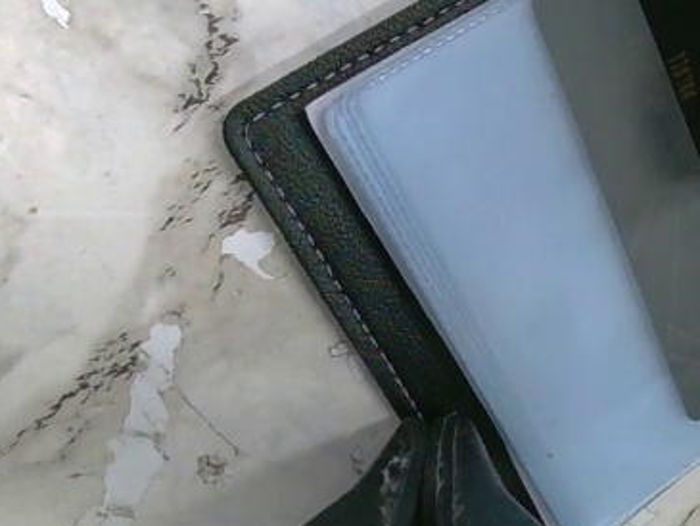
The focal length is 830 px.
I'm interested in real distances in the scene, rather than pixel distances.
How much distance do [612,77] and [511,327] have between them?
0.152 feet

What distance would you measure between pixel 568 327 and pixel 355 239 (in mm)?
42

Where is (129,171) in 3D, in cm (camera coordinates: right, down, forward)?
(-3.3, -1.4, 13.5)

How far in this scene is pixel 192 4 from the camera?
0.133 metres

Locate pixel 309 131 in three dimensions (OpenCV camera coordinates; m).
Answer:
(-0.006, -0.020, 0.136)

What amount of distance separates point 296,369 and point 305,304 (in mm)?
11

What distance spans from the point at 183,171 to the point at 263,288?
2.2 centimetres

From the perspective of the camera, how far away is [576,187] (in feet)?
0.468

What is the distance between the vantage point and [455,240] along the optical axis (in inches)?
5.55

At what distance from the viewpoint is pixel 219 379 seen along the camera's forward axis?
0.468 feet

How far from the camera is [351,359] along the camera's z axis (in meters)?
0.146

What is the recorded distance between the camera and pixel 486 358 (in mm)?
145

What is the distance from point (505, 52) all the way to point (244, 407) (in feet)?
0.242

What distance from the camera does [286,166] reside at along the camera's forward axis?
136 millimetres

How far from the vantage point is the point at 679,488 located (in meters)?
0.166

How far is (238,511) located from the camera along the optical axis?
147 millimetres

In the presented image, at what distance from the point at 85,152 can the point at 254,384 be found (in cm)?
4.5

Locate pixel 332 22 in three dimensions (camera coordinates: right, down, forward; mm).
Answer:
(-2, -38, 137)
